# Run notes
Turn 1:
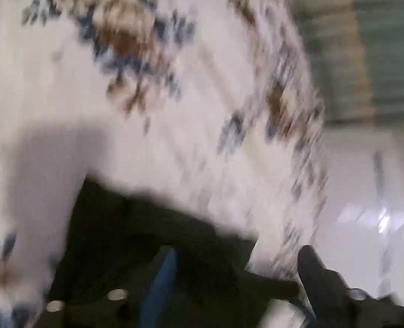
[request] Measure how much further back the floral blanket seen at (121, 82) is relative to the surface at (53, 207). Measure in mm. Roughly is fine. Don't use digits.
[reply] Sixty millimetres
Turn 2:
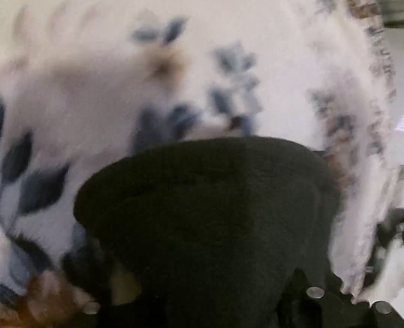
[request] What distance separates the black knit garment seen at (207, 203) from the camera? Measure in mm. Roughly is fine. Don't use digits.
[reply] Ninety-seven millimetres
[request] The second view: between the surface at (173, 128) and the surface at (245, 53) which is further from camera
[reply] The surface at (245, 53)
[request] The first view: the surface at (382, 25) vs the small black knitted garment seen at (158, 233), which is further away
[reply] The surface at (382, 25)
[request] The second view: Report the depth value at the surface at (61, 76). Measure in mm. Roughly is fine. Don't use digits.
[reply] Eighty-six millimetres
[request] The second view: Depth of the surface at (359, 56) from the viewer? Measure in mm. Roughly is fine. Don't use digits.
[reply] Three hundred sixty-eight millimetres
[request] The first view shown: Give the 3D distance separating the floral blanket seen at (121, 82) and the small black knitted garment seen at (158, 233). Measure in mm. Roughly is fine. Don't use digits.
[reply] One hundred fifty-two millimetres
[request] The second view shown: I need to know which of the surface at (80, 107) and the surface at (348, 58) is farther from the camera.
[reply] The surface at (348, 58)
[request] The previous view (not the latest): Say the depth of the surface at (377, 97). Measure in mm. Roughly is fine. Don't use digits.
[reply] One thousand sixty-eight millimetres
